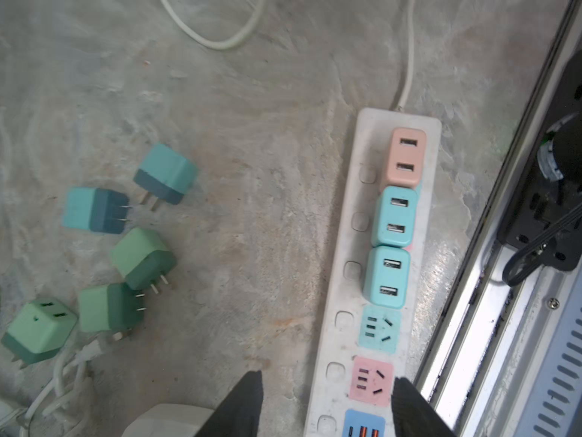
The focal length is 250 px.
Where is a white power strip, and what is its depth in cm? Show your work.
Position in the image: (373, 121)
Edges: (330, 277), (417, 290)
Size in the image = sqrt((417 - 330)^2 + (290 - 277)^2) = 88 px
Real size ≈ 7.8 cm
Distance from the camera = focal length * real size / size in the image = 250 * 7.8 / 88 = 22.2 cm
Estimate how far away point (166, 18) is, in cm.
29.5
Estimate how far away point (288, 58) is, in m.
0.28
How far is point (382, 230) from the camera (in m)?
0.18
